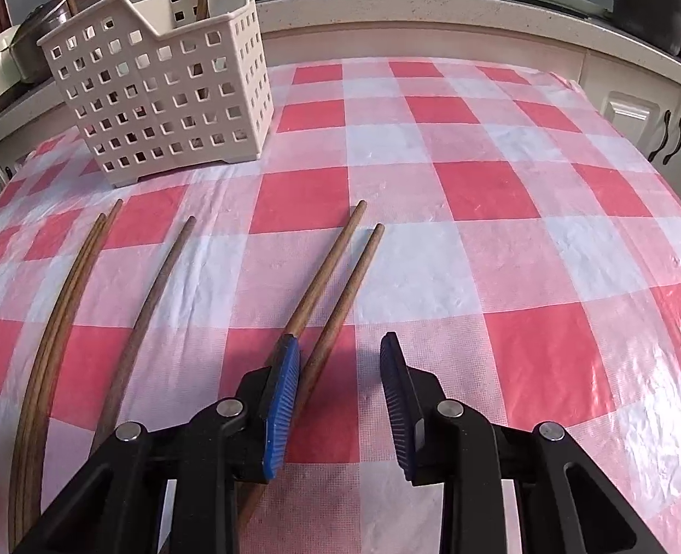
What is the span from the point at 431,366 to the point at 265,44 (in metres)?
0.41

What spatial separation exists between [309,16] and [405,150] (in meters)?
0.25

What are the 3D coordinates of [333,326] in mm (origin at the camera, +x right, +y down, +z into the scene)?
(-3, 21, 142)

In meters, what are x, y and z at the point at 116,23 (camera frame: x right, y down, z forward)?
(-0.140, -0.155, 0.129)

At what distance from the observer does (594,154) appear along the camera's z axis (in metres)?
0.22

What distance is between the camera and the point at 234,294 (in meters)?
0.16

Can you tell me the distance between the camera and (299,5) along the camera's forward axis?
29.8 centimetres

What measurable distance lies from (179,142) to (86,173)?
159 mm

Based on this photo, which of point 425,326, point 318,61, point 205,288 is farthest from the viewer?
point 318,61

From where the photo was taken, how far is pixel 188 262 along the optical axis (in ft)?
0.57

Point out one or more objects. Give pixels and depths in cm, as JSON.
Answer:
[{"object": "single chopstick", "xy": [157, 285], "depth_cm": 16.5}]

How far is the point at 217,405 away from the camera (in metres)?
0.08

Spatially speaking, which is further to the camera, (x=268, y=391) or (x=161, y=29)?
(x=161, y=29)

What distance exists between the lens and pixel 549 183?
0.19m

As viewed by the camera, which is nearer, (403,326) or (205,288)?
(403,326)

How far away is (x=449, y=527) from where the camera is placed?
0.04 metres

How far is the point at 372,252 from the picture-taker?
166 millimetres

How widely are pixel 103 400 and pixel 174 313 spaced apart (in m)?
0.06
